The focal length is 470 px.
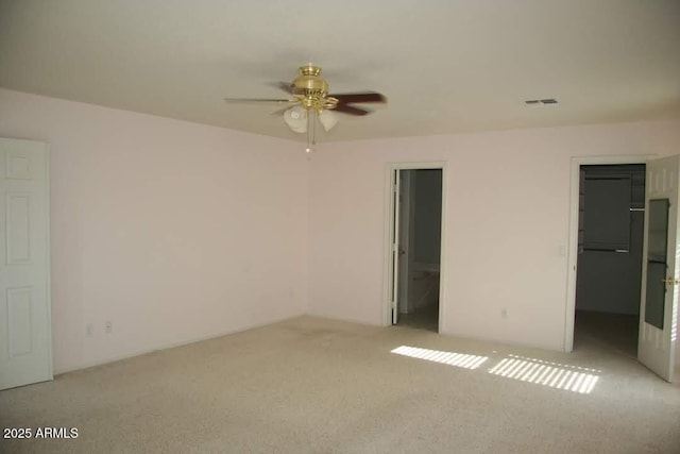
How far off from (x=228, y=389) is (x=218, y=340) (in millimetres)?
1579

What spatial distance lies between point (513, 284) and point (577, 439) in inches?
96.0

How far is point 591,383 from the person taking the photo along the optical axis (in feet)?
13.6

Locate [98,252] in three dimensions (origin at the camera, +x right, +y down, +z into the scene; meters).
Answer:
(-2.27, 0.24, 4.43)

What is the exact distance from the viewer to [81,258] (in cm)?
431

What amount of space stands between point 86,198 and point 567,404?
446 centimetres

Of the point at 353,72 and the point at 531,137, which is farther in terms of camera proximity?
the point at 531,137

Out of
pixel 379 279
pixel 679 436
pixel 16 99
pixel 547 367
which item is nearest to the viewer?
pixel 679 436

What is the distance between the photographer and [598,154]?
491cm

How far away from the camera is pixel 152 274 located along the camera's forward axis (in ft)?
16.0

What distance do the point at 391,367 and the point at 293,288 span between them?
2.49 metres

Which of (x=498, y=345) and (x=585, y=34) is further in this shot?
(x=498, y=345)

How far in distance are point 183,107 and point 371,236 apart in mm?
2932

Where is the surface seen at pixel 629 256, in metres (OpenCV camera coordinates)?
(4.48, 0.46, 7.31)

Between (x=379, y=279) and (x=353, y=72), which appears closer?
(x=353, y=72)

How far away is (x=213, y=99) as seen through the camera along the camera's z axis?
409 centimetres

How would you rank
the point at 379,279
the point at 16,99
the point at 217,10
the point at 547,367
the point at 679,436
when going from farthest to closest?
1. the point at 379,279
2. the point at 547,367
3. the point at 16,99
4. the point at 679,436
5. the point at 217,10

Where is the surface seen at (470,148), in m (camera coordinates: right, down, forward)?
(1.54, -0.93, 5.58)

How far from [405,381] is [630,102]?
301cm

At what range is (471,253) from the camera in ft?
18.4

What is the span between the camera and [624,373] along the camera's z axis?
14.4 ft

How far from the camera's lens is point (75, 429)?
3.12 meters

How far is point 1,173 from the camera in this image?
369 cm
